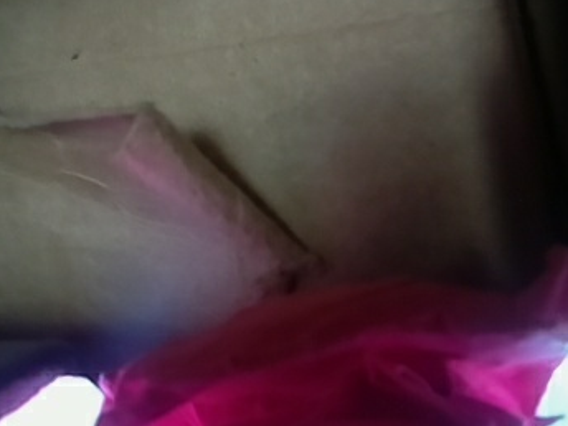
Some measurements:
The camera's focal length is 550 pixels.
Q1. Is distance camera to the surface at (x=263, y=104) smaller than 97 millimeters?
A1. yes

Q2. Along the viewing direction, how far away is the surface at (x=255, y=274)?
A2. 6.4 centimeters

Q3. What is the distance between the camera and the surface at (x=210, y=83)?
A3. 6.2 centimeters

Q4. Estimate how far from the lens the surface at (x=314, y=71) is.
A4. 6.0 centimeters

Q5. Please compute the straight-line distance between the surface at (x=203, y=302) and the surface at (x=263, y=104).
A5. 2.4 centimeters

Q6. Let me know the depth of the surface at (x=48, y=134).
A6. 6.6 centimeters

